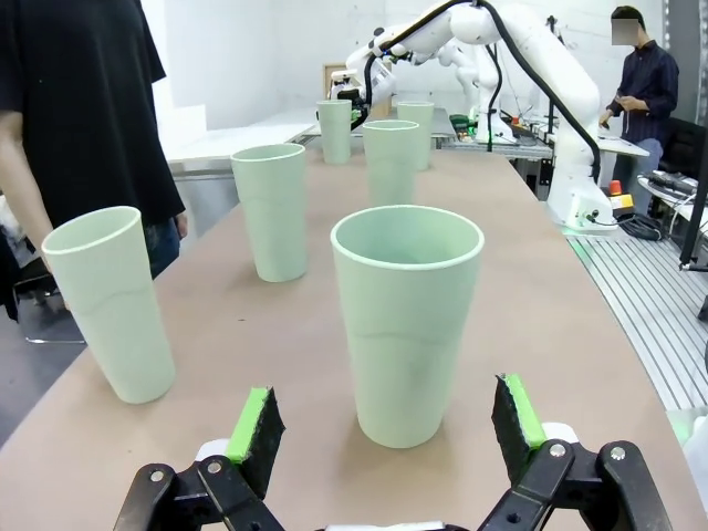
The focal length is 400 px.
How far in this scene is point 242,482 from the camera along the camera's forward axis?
8.4cm

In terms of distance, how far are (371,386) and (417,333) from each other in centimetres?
5.9

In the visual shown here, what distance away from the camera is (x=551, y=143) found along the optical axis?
2.03 metres

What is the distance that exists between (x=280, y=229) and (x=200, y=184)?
1973mm

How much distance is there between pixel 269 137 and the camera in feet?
4.92

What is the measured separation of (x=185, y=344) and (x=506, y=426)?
1.180 feet

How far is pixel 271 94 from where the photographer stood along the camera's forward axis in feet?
10.58

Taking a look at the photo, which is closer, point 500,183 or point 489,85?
point 500,183

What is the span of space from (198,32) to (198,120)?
2.695 feet

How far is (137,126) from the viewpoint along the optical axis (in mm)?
684

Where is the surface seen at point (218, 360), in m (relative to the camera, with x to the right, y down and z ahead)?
(-0.136, 0.085, 0.372)

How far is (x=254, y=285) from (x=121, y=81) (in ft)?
1.72

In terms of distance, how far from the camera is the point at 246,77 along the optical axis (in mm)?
2669

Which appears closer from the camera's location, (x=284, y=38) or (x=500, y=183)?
(x=500, y=183)

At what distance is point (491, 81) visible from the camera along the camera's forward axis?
1850 millimetres

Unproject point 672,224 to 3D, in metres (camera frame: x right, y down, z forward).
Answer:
(0.897, -0.142, 0.888)

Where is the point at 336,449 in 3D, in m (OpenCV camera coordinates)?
(-0.015, 0.132, 0.283)

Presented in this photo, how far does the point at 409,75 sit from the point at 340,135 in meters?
2.83

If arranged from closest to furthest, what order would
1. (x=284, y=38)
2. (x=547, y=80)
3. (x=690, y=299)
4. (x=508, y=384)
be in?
(x=508, y=384), (x=690, y=299), (x=547, y=80), (x=284, y=38)

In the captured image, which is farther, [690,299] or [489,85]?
[489,85]

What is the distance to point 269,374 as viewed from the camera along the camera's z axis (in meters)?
0.35

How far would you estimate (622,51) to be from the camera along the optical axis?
2.85 m

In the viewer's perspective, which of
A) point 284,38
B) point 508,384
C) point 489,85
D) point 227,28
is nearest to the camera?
point 508,384
